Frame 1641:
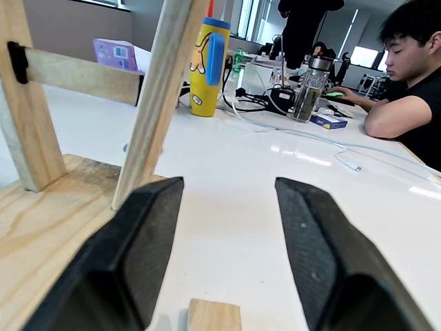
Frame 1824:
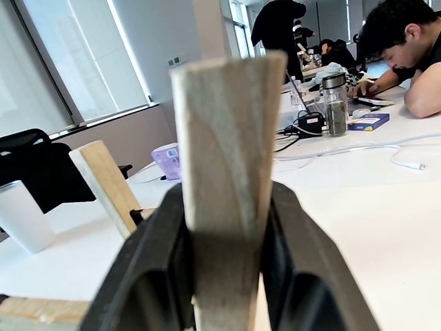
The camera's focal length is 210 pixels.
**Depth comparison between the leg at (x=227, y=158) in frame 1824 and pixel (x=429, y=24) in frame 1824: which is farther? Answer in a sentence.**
Comparing the leg at (x=227, y=158) in frame 1824 with pixel (x=429, y=24) in frame 1824, the object at greater depth is pixel (x=429, y=24) in frame 1824.

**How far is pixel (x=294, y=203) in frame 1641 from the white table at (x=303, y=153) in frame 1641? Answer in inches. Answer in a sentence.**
A string stretched from pixel (x=294, y=203) in frame 1641 to the white table at (x=303, y=153) in frame 1641 would measure 16.6 inches.

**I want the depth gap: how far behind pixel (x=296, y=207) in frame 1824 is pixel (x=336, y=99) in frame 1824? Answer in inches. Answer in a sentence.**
Taking pixel (x=296, y=207) in frame 1824 as the reference, pixel (x=336, y=99) in frame 1824 is farther away by 22.4 inches.

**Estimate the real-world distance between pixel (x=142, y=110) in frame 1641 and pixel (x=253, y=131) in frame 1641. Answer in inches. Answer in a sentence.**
The distance of pixel (x=142, y=110) in frame 1641 from pixel (x=253, y=131) in frame 1641 is about 15.3 inches.

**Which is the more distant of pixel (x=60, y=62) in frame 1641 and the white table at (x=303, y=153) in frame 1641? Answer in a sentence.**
Looking at pixel (x=60, y=62) in frame 1641 and the white table at (x=303, y=153) in frame 1641, the one further back is the white table at (x=303, y=153) in frame 1641.

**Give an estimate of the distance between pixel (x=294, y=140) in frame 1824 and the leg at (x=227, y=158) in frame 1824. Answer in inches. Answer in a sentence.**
The straight-line distance between pixel (x=294, y=140) in frame 1824 and the leg at (x=227, y=158) in frame 1824 is 28.1 inches.

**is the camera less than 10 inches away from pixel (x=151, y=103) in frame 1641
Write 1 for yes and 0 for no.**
1

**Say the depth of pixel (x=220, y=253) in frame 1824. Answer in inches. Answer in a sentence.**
The range from the camera to pixel (x=220, y=253) in frame 1824 is 2.5 inches.

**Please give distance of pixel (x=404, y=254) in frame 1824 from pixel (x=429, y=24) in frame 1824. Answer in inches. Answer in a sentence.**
Pixel (x=404, y=254) in frame 1824 and pixel (x=429, y=24) in frame 1824 sit about 34.0 inches from each other.

